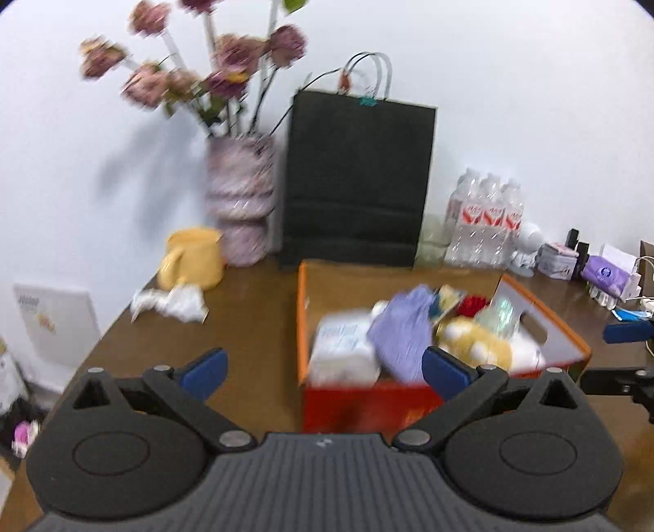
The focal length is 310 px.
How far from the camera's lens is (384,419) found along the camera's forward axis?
0.233m

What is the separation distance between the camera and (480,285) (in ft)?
1.476

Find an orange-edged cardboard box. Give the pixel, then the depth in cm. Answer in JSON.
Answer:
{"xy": [301, 311], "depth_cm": 29.9}

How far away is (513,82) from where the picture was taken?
530 mm

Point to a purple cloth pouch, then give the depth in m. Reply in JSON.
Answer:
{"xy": [403, 332], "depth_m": 0.341}

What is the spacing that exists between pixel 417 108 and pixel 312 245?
1.035 ft

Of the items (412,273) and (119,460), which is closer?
(119,460)

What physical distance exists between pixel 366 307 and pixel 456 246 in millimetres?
337

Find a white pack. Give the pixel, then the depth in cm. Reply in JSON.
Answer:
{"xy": [343, 348], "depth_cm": 28.8}

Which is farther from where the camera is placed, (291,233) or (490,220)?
(490,220)

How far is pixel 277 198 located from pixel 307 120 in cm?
18.7

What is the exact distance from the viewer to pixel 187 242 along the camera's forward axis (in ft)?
1.600

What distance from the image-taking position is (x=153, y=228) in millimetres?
633

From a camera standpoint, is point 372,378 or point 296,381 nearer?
point 372,378

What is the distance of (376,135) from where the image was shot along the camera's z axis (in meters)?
0.488

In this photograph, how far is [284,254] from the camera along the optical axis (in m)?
0.549

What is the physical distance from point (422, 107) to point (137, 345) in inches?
22.63

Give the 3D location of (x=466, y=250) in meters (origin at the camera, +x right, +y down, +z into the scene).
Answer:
(0.331, -0.057, 0.667)

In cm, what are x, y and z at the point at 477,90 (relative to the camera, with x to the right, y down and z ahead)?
(34.8, -42.1, 54.4)

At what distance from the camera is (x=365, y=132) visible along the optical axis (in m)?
0.486
